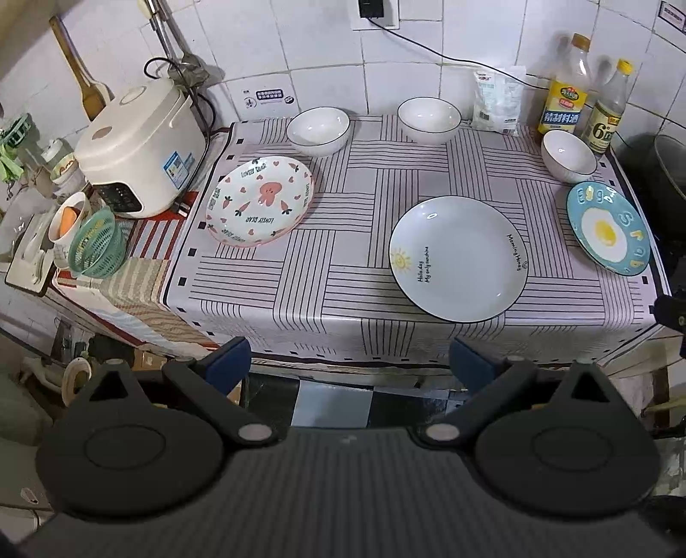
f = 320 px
Q1. Tell me if the pink plate at (260,202) would slide into a 300 mm opening without touching the sides. (yes/no)
A1. yes

Q2. Distance of the rice cooker from the lens? In mm, please.
A2. 464

Q3. What's the depth to the sun plate at (459,260)? In mm, please.
A3. 465

